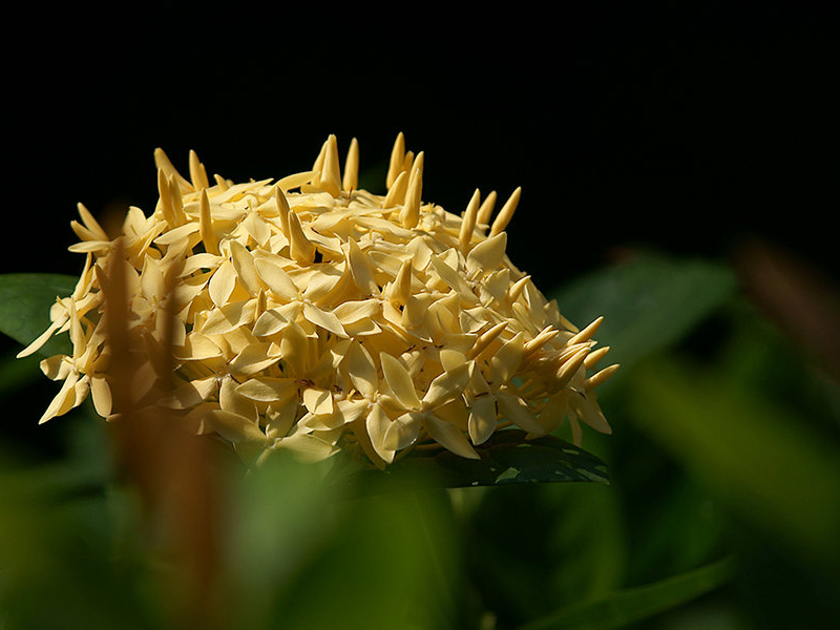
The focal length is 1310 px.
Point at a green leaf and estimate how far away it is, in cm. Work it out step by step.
Pixel: (498, 463)
Opposite edges: (351, 476), (599, 459)
Size in pixels = sqrt((599 - 351)**2 + (476 - 459)**2) = 249 px
Actual size ~ 4.6 cm
Distance from the camera = focal length * actual size / size in pixels = 1310 * 4.6 / 249 = 24.2 cm
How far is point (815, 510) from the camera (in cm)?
13.6
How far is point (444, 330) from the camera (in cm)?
24.6
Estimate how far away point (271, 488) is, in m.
0.13
